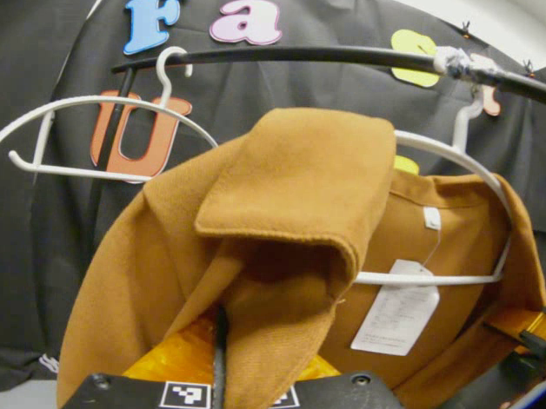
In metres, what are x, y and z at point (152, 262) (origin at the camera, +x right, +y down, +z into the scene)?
(-0.053, 0.031, 0.114)

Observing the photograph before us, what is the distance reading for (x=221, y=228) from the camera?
8.4 centimetres

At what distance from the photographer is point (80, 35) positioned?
2.039ft

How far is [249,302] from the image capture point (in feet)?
0.321

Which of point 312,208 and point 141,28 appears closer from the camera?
point 312,208

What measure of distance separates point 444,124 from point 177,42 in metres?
0.877

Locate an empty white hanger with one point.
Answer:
(86,129)

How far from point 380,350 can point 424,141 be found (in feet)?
0.522

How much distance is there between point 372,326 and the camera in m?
0.164

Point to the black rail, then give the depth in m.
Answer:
(336,54), 0.188 m

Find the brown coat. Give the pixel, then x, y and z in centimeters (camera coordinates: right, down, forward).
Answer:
(285, 218), at (0.4, 0.5, 8.3)

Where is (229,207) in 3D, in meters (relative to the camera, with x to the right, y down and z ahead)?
(-0.014, 0.001, 0.089)

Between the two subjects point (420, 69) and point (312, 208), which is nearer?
point (312, 208)

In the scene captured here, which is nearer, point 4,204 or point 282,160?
point 282,160

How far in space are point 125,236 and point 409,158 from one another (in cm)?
73.9

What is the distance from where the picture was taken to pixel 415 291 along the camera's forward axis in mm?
167

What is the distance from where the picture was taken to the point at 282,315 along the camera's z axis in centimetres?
9.0

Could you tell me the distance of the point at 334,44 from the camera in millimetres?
695

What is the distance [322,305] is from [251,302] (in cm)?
2.6

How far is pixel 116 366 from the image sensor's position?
105 millimetres
